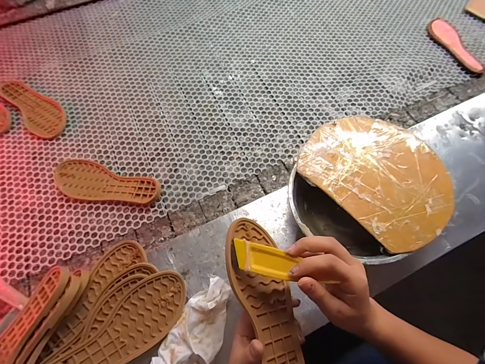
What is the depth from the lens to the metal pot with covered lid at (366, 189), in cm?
40.1
